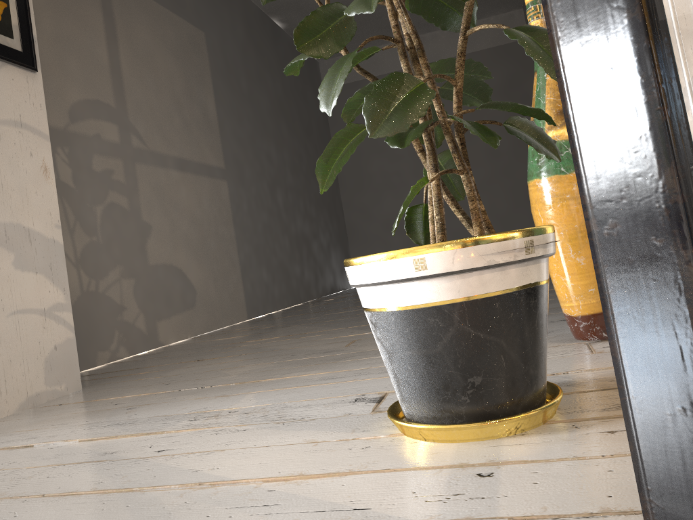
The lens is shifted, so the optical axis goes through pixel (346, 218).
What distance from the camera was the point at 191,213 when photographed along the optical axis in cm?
402

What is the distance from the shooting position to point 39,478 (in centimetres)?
107

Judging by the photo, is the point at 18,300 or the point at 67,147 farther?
the point at 67,147

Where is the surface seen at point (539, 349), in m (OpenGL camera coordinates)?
(0.30, -0.20, -0.92)

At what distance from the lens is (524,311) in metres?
0.90

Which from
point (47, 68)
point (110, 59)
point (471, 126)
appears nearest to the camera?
point (471, 126)

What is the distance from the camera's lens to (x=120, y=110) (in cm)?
345

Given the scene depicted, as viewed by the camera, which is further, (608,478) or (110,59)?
(110,59)

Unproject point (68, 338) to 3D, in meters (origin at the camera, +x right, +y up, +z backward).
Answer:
(-1.00, -0.43, -2.14)

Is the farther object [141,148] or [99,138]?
[141,148]

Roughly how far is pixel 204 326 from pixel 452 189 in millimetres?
2996

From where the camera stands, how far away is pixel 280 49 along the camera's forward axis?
6.47 metres

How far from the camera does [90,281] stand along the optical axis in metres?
2.95

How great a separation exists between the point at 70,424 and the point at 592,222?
1.49m

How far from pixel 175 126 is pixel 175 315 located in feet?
4.18

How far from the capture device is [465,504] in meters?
0.67

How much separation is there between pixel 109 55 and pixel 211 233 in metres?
1.38

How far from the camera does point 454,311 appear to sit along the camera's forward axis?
87 centimetres

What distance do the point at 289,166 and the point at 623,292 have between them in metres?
5.71

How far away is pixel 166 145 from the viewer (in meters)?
3.87

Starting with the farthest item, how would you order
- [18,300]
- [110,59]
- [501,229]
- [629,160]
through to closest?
[501,229]
[110,59]
[18,300]
[629,160]

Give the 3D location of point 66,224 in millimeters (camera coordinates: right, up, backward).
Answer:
(-1340, -26, -2866)

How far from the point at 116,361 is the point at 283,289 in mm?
2401
